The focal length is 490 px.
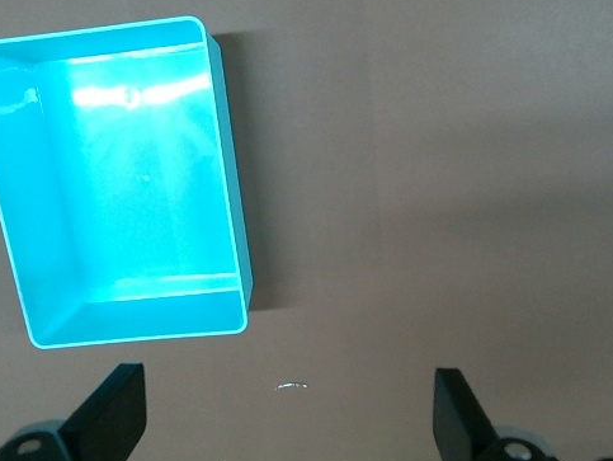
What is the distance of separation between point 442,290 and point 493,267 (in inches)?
2.68

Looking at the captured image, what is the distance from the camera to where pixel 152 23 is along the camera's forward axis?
0.456 m

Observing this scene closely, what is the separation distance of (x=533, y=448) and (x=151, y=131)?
0.553 metres

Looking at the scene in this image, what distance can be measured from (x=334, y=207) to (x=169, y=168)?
0.667 ft

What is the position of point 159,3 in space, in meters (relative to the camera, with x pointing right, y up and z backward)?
(-0.165, 0.254, -0.542)

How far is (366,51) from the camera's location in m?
0.544

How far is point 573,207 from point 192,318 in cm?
46.9

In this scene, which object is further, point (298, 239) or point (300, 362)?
point (300, 362)

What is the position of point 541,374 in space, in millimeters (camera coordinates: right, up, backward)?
(305, -186, -634)

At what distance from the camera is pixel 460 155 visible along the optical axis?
1.866 feet

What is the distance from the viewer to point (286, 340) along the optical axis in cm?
64.0

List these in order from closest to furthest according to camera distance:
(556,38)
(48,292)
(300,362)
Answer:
1. (556,38)
2. (48,292)
3. (300,362)

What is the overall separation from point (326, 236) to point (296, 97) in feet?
0.557

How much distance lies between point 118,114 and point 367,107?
0.292 m

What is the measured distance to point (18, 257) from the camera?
0.543 m

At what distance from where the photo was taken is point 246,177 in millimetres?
588

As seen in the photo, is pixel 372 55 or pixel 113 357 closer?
pixel 372 55

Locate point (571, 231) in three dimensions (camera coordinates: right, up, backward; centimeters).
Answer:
(32.2, -0.2, -58.5)

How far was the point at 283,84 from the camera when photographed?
0.558 metres

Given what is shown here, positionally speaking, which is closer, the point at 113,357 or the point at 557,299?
the point at 557,299

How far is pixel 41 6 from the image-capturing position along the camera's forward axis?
1.803 feet

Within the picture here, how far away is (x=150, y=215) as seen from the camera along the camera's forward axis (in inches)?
23.95

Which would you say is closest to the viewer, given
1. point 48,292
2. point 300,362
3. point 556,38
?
point 556,38
